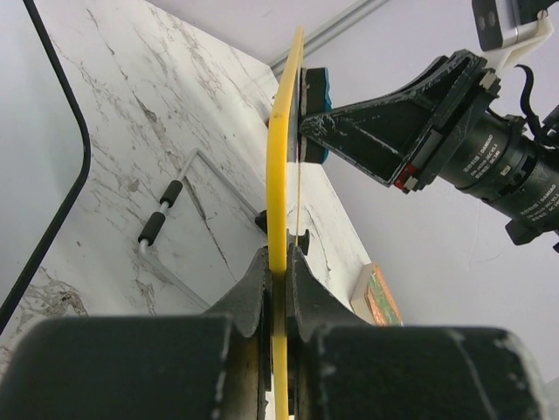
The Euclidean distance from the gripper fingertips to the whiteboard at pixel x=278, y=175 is 61 millimetres.
